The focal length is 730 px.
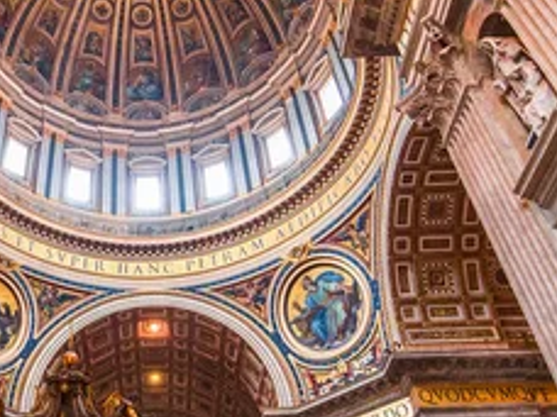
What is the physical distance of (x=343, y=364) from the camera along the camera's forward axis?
19.7m

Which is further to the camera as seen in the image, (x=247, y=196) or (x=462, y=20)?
(x=247, y=196)

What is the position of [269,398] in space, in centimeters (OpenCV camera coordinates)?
(-33, 535, 2083)

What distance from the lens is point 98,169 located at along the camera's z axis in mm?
24755

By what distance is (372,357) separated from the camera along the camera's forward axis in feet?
62.7

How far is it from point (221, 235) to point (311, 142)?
3.92 meters

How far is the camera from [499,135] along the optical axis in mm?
9389

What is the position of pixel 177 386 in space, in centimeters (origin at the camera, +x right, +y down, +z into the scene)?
(-350, 609, 2471)

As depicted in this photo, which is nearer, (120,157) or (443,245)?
(443,245)

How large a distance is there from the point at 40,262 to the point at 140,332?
13.1 ft

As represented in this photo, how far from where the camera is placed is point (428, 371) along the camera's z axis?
17705 millimetres

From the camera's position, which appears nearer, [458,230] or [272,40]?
[458,230]

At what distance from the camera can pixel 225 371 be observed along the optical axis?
22965mm

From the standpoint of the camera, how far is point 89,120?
83.9 feet

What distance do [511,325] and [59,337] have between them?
1150 centimetres

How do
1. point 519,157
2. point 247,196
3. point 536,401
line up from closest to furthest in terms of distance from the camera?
point 519,157, point 536,401, point 247,196

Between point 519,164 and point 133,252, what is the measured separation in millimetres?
15001

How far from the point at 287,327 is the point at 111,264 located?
5.54 m

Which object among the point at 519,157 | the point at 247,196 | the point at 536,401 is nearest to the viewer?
the point at 519,157

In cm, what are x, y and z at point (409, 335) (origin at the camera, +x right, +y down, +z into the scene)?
(301, 309, 1876)

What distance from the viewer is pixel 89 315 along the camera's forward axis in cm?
2037

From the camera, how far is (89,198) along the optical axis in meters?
23.9

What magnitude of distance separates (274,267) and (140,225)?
4.79 meters
